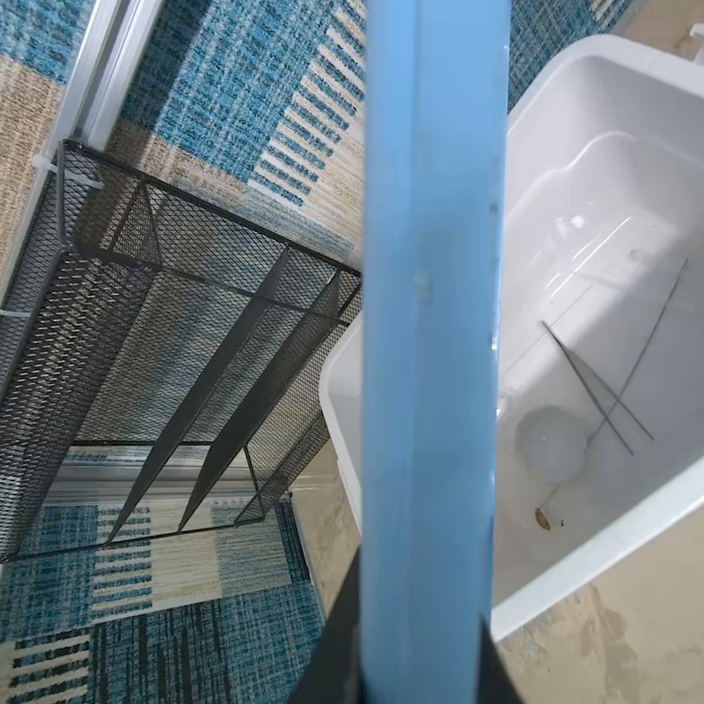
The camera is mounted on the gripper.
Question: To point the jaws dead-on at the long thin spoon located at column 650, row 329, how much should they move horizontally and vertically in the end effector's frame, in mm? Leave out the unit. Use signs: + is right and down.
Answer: [214, 58]

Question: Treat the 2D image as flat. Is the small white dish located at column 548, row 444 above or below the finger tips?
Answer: Above.

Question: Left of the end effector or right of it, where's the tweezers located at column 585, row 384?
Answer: right

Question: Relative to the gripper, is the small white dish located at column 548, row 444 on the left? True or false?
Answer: False.

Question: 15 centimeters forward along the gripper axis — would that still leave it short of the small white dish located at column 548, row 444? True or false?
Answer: True.

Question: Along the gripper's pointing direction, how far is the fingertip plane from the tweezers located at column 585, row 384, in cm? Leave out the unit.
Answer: 24.8

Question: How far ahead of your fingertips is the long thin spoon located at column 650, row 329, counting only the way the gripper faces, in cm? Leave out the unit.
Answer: 24.6

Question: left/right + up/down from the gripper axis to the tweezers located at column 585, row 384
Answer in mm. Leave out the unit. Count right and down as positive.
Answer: [168, 112]

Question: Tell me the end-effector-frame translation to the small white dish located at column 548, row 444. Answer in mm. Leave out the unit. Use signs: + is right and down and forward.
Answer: [130, 153, 217]

